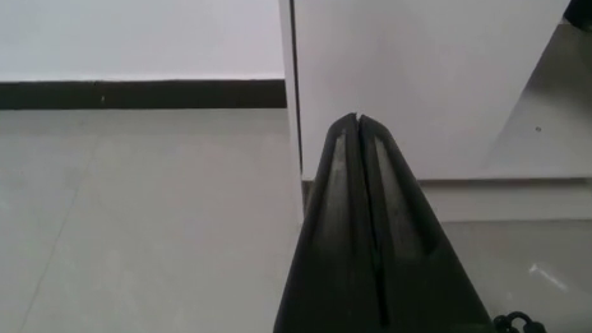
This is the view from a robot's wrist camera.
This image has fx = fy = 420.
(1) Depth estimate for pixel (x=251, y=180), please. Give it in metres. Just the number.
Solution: 0.628
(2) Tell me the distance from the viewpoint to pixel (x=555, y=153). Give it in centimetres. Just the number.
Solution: 48.9
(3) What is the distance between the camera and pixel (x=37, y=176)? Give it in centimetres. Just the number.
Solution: 64.6
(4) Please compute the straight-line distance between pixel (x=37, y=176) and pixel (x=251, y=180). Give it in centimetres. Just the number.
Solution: 32.4
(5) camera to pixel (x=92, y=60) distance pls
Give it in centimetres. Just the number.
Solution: 64.3
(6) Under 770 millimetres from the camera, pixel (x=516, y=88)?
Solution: yes
